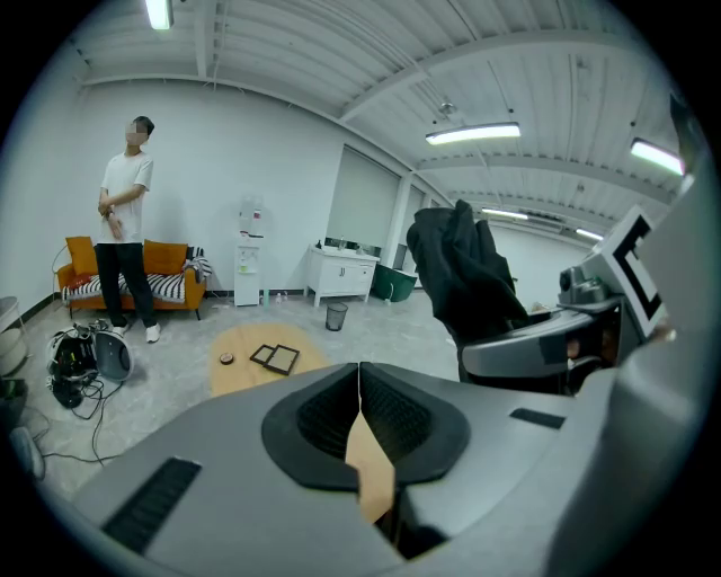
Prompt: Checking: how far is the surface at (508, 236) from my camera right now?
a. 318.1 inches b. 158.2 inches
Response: b

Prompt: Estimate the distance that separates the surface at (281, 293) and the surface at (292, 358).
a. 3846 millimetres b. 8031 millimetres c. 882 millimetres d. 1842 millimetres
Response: d

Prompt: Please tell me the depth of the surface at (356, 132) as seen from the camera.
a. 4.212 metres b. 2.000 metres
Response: b

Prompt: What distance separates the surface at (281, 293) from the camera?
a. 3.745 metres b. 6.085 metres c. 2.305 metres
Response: c

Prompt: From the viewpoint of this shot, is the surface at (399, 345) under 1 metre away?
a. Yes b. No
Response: b

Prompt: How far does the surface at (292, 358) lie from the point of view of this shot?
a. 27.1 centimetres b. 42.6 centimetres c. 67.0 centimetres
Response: c

